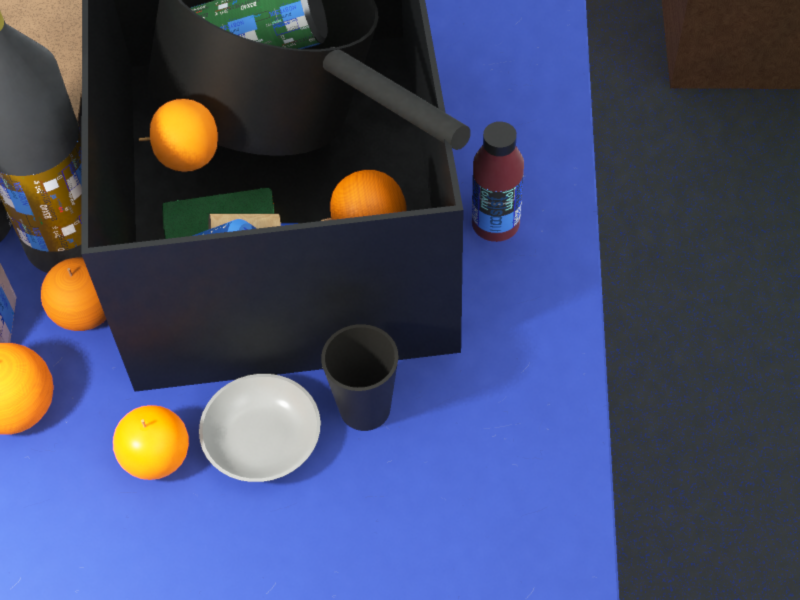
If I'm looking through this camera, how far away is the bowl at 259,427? around 1.25 m
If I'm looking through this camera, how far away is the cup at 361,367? around 1.24 m
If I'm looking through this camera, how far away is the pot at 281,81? around 1.23 m
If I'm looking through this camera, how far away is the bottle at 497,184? around 1.28 m
